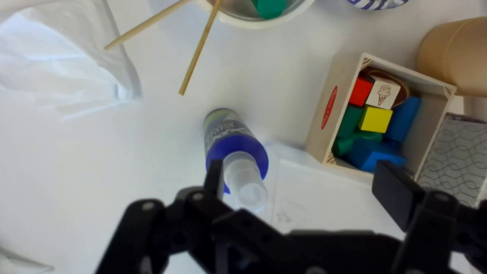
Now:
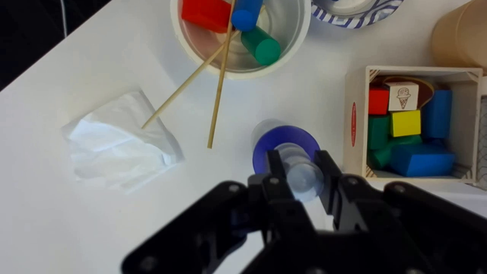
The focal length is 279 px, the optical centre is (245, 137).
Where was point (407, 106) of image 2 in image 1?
[383, 104]
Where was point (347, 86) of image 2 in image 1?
[333, 67]
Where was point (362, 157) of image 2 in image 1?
[329, 142]
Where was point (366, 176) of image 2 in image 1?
[327, 161]
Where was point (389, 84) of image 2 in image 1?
[374, 78]
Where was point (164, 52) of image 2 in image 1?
out of view
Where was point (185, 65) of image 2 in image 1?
out of view
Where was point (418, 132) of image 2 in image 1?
[383, 131]
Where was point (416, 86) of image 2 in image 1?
[398, 87]
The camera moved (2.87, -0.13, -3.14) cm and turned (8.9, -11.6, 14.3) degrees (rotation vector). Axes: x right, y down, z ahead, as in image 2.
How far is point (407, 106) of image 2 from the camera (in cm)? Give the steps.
In image 1: (383, 104)
Lens distortion: small
Without the rotation = (383, 104) rotated by (-8.9, 11.6, -14.3) degrees = (449, 101)
Shift in x = 449 − 407 = 42 px
Pixels from centre = 449 − 245 = 204 px
Depth = (focal length × move right − pixels from centre × move ahead) / shift = (279 × 2.87 − 204 × (-3.14)) / 42 = (800.73 − (-640.56)) / 42 = 1441.29 / 42 = 34.3 cm
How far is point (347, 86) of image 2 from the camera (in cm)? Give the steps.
In image 1: (333, 67)
Lens distortion: small
Without the rotation = (333, 67) rotated by (-8.9, 11.6, -14.3) degrees = (379, 80)
Shift in x = 379 − 347 = 32 px
Pixels from centre = 379 − 245 = 134 px
Depth = (focal length × move right − pixels from centre × move ahead) / shift = (279 × 2.87 − 134 × (-3.14)) / 32 = (800.73 − (-420.76)) / 32 = 1221.49 / 32 = 38.2 cm
